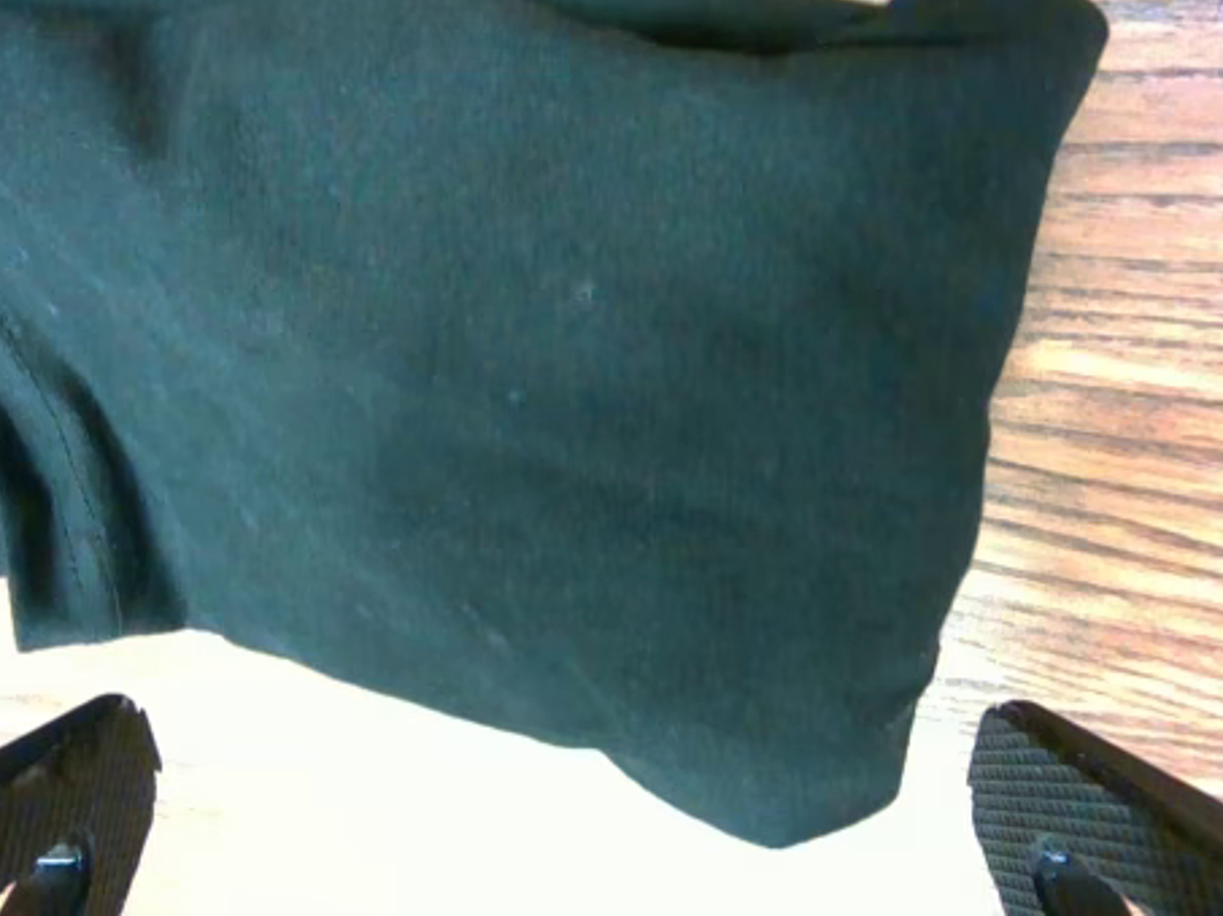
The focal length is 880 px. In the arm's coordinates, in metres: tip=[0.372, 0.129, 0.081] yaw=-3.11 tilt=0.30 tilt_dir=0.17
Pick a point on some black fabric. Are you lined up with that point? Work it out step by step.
Black fabric: at (387, 298)
Where the gripper would land: (676, 456)
Error right in the picture ≈ -0.055 m
Error up in the picture ≈ 0.023 m
Picture right, in the arm's axes = (cos(yaw), sin(yaw)) = (cos(-3.11), sin(-3.11)) = (-1.000, -0.032)
Picture up, in the arm's axes = (-sin(yaw), cos(yaw)) = (0.032, -1.000)
Move = error right · picture right + error up · picture up = -0.055 · (-1.000, -0.032) + 0.023 · (0.032, -1.000) = (0.056, -0.021) m
Goal = tip + move = (0.372, 0.129) + (0.056, -0.021) = (0.428, 0.108) m
Distance to move = √(0.056² + (-0.021)²) = 0.060 m
Lined up (within 0.02 m)? 0.060 ≥ 0.02, so no
